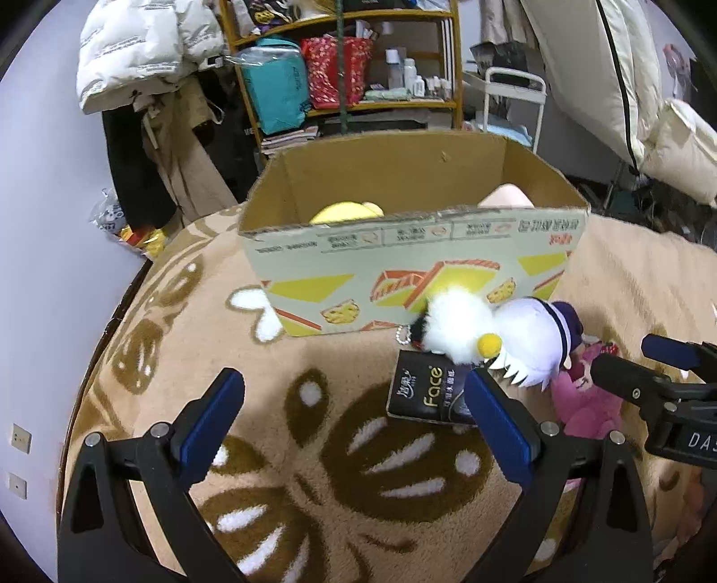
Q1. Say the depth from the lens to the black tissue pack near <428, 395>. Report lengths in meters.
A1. Approximately 0.166 m.

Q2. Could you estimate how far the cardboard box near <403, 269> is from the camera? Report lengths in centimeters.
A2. I'd say 17.1 cm.

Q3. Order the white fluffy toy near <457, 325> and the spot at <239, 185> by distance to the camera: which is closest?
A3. The white fluffy toy near <457, 325> is nearer.

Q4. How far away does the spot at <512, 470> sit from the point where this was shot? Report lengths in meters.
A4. That's 0.060 m.

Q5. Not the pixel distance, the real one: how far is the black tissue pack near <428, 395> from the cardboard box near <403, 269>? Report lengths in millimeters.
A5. I get 83 mm.

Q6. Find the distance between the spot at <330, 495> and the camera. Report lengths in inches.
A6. Somewhere near 5.8 in.

